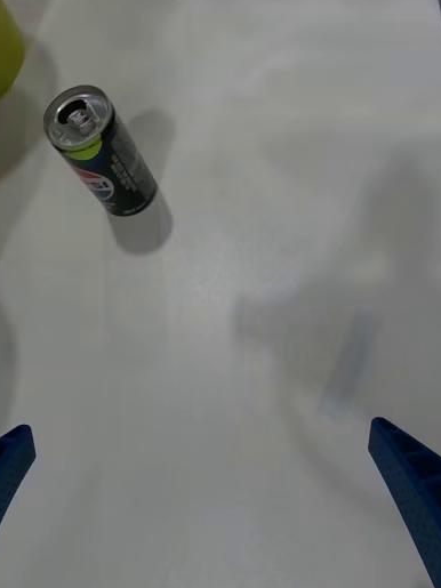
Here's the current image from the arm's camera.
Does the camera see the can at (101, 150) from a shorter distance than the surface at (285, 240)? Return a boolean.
True
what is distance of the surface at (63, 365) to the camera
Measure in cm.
36.6 cm.
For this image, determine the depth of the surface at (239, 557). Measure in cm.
30.0 cm.
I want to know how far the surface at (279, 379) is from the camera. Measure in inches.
13.1 in.
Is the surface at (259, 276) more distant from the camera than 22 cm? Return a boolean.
True
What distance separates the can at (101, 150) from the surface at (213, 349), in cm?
16.8 cm.
